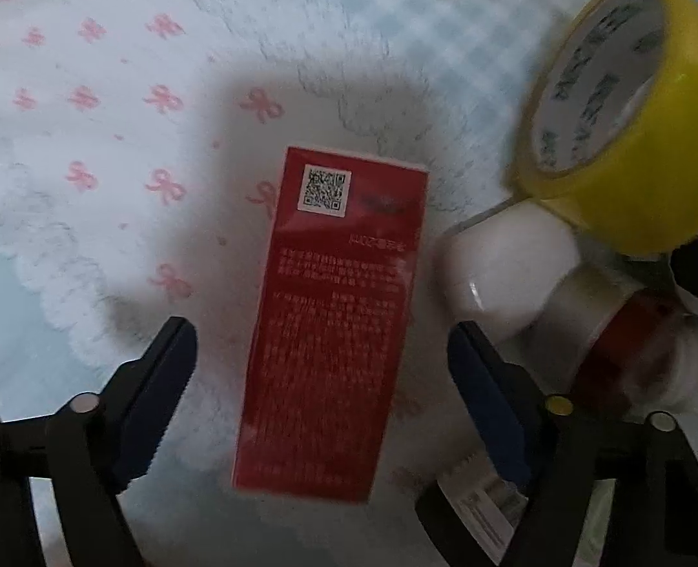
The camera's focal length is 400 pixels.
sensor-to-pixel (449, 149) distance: 5.1 inches
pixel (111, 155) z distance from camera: 4.8 inches
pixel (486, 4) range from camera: 5.1 inches
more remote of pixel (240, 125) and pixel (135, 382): Pixel (240, 125)
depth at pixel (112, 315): 4.8 inches
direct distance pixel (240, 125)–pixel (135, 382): 3.6 inches
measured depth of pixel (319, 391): 3.8 inches
